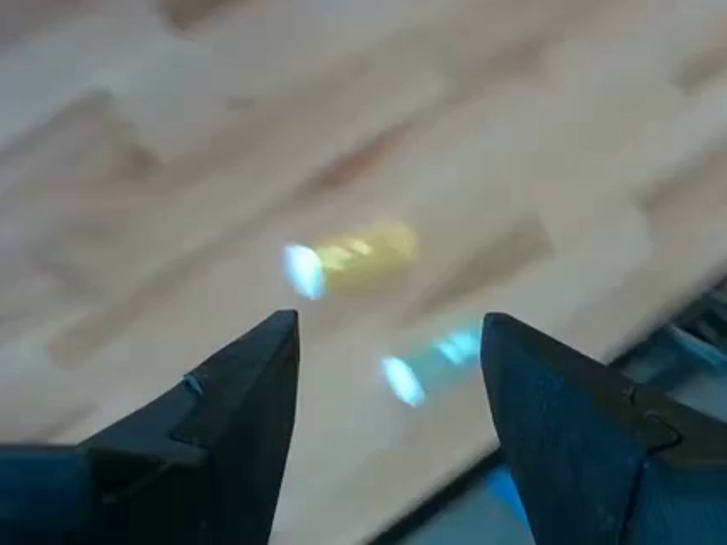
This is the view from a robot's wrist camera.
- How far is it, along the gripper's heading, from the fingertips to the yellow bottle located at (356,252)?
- 197 mm
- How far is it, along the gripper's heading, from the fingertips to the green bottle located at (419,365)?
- 204 mm
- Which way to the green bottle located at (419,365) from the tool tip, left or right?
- right
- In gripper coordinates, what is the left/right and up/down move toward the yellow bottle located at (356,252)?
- 8 mm left; 57 mm down
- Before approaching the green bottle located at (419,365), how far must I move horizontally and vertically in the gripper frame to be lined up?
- 32 mm right; 136 mm down
